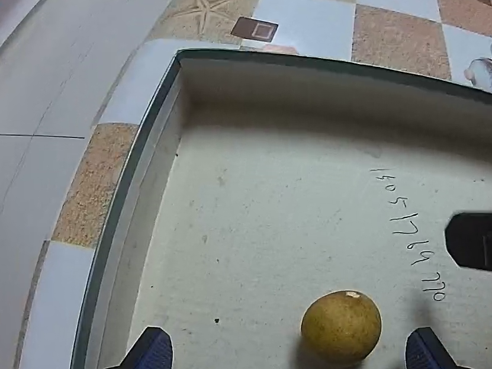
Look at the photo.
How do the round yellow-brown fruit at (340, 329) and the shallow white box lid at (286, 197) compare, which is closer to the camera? The round yellow-brown fruit is the nearer one.
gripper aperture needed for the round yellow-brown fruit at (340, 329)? About 2.6cm.
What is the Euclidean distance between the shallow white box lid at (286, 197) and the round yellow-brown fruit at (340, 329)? Close to 6.4cm.
